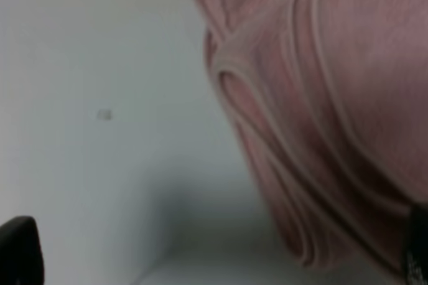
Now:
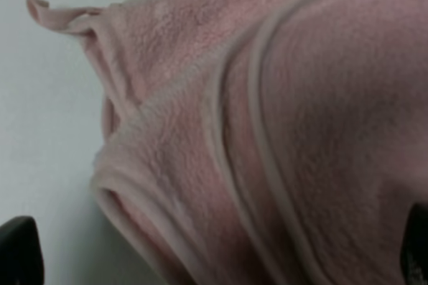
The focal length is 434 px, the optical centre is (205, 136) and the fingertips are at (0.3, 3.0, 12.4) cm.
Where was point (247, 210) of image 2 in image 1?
[308, 95]
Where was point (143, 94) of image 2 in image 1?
[235, 25]
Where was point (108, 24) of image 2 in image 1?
out of view
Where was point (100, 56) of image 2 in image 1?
[204, 2]
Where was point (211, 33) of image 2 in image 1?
out of view
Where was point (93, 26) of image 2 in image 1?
out of view
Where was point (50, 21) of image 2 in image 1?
out of view
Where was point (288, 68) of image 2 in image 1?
out of view
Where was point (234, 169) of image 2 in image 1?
[301, 65]
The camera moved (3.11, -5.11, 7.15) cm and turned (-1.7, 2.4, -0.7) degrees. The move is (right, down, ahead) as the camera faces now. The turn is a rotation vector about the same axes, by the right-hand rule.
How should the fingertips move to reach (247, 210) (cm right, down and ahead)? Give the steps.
Same point in image 1: (308, 95)
Lens distortion: small
Without the rotation = (308, 95) rotated by (1.7, -2.4, 0.7) degrees = (290, 84)
Parallax in y = 84 - 210 = -126 px
Pixels from centre = 84 - 136 = -52 px
Depth = (focal length * move down - pixels from centre * move ahead) / parallax = (434 * (-5.11) - (-52) * 7.15) / (-126) = (-2217.74 - (-371.8)) / (-126) = -1845.94 / (-126) = 14.7 cm
Right of the camera = (x - centre x) * depth / focal length = (247 - 205) * 14.7 / 434 = 1.4 cm
Down from the camera = (y - centre y) * depth / focal length = (210 - 136) * 14.7 / 434 = 2.5 cm
From the fingertips = (right, down, depth) - fingertips = (1.4, 2.5, 14.7) - (0.3, 3.0, 12.4) = (1.1, -0.5, 2.3) cm
Is that point where the fingertips would close? no
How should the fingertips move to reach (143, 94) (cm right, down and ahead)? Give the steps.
Same point in image 1: (235, 25)
Lens distortion: small
Without the rotation = (235, 25) rotated by (1.7, -2.4, 0.7) degrees = (218, 12)
Parallax in y = 12 - 94 = -82 px
Pixels from centre = 12 - 136 = -124 px
Depth = (focal length * move down - pixels from centre * move ahead) / parallax = (434 * (-5.11) - (-124) * 7.15) / (-82) = (-2217.74 - (-886.6)) / (-82) = -1331.14 / (-82) = 16.2 cm
Right of the camera = (x - centre x) * depth / focal length = (143 - 205) * 16.2 / 434 = -2.3 cm
Down from the camera = (y - centre y) * depth / focal length = (94 - 136) * 16.2 / 434 = -1.6 cm
From the fingertips = (right, down, depth) - fingertips = (-2.3, -1.6, 16.2) - (0.3, 3.0, 12.4) = (-2.6, -4.6, 3.8) cm
Is that point where the fingertips would close? no
